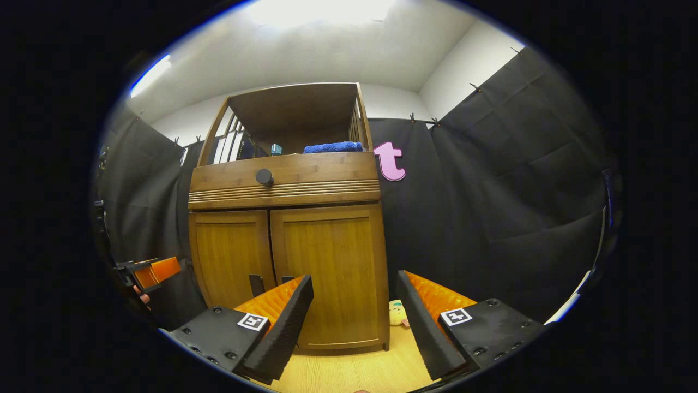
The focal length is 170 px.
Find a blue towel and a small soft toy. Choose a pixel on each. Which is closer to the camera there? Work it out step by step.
Blue towel: at (332, 148), depth ≈ 45.9 cm
Small soft toy: at (396, 314), depth ≈ 59.1 cm
Compare the depths: 45.9 < 59.1
Closer: blue towel
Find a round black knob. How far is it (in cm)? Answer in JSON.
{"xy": [265, 177], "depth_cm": 35.5}
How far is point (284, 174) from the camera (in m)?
0.397
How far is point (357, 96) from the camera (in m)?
0.553
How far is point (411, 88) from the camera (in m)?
1.804
